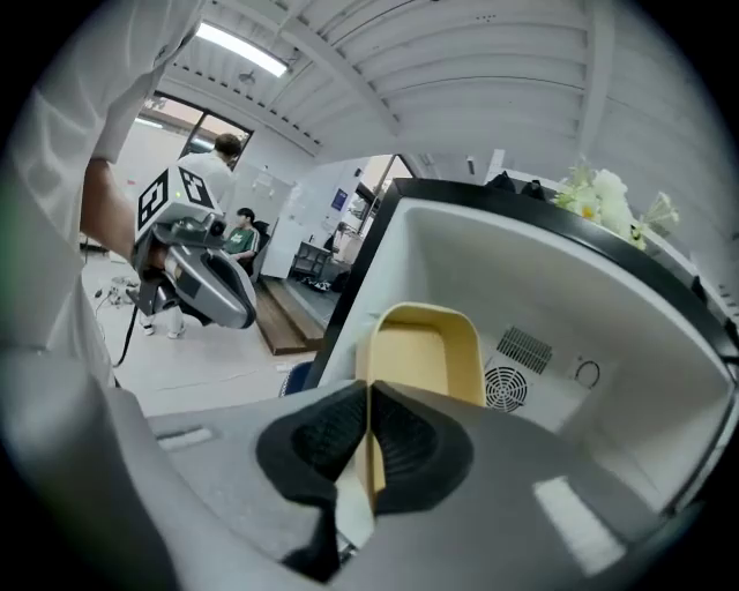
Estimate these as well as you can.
Between the shallow mustard-yellow plastic container at (430, 345) and the spot at pixel (383, 172), the one closer to the camera is the shallow mustard-yellow plastic container at (430, 345).
Between the spot at pixel (222, 266) and the spot at pixel (319, 291), the one closer to the camera is the spot at pixel (222, 266).
Between the spot at pixel (337, 185) and the spot at pixel (293, 195), the one closer to the camera is the spot at pixel (293, 195).
Between the spot at pixel (338, 139) and the spot at pixel (512, 244), the one closer to the camera is the spot at pixel (512, 244).
Going straight from the spot at pixel (293, 195) to the spot at pixel (319, 291) covers 2.00 m.
A straight line from the spot at pixel (512, 244) to the shallow mustard-yellow plastic container at (430, 345) would be 0.11 m long.
